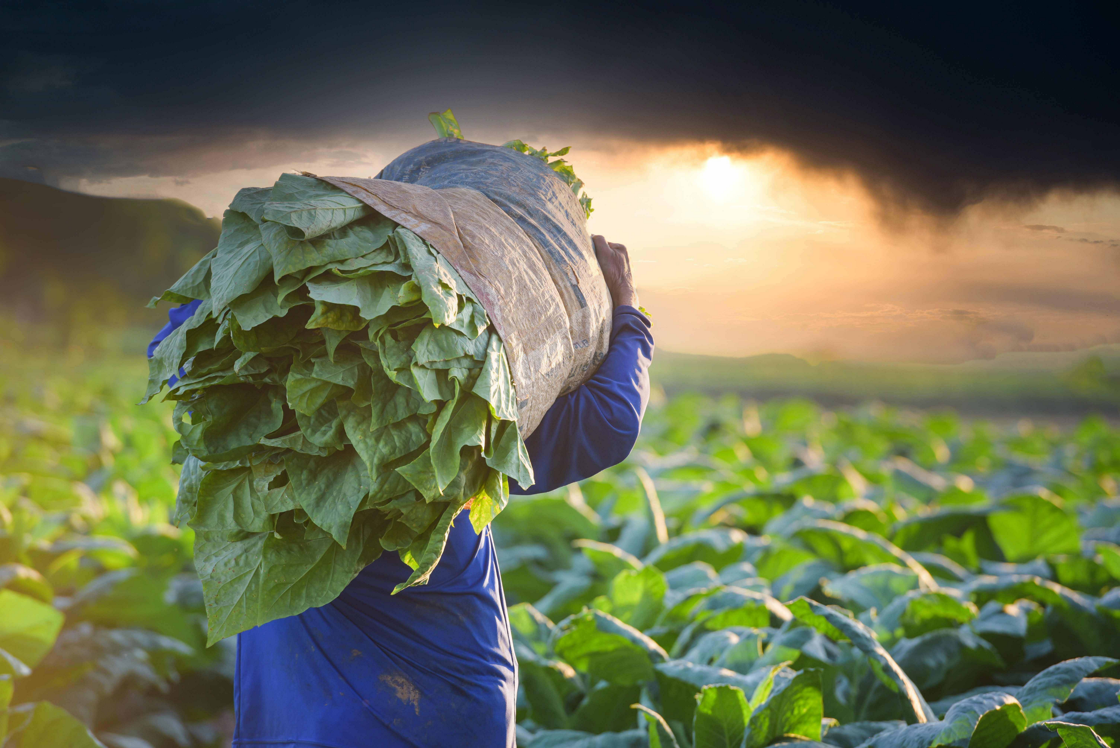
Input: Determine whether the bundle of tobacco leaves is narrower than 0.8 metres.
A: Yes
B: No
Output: A
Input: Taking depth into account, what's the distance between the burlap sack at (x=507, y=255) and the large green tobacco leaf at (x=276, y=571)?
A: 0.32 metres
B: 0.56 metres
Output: B
